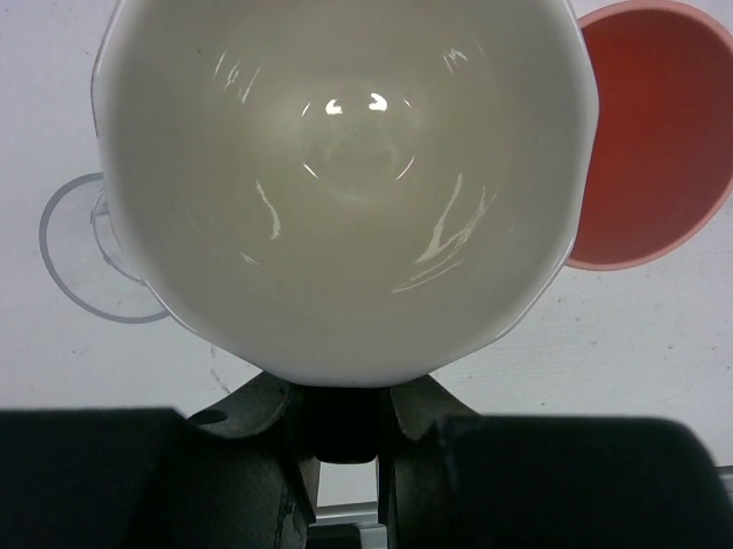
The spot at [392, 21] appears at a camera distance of 10 cm.
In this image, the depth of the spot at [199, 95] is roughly 9 cm.
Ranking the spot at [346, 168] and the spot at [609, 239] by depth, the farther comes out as the spot at [609, 239].
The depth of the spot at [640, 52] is 16 cm.
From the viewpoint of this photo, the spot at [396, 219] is 11 cm away.
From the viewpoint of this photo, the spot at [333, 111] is 11 cm away.
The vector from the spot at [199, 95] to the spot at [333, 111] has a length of 3 cm.
